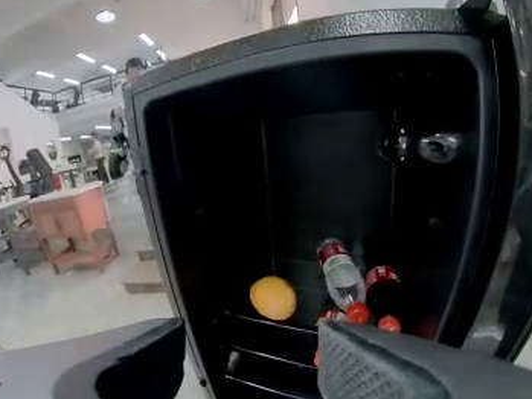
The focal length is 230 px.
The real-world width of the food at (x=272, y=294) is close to 8 cm.
